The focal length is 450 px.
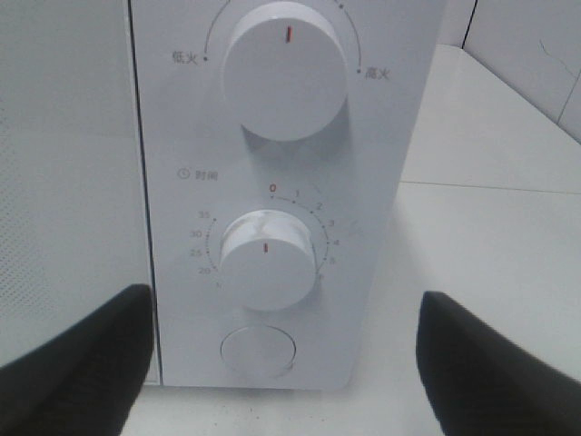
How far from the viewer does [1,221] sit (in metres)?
0.165

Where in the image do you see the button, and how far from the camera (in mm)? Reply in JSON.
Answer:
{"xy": [259, 352], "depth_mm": 208}

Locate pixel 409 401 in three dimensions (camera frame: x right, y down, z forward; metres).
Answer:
(0.063, 0.106, 0.243)

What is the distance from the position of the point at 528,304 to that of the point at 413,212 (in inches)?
4.66

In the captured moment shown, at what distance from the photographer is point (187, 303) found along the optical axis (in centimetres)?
19.0

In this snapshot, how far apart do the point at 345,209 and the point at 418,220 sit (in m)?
0.239

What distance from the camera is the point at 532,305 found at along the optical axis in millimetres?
320

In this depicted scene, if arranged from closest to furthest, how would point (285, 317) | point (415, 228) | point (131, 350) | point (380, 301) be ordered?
point (131, 350) < point (285, 317) < point (380, 301) < point (415, 228)

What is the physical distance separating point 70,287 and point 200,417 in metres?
0.091

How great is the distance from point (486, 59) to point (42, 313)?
31.13 inches

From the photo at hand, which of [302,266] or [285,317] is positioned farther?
[285,317]

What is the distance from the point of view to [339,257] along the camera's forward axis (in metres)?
0.183

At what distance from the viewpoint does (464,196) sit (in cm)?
43.8

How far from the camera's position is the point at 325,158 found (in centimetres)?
15.9

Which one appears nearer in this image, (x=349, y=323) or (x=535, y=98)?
(x=349, y=323)

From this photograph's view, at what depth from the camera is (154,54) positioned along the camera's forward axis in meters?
0.137

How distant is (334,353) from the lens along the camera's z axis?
0.698 feet

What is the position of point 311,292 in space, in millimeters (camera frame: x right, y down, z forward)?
(9, 39, 192)
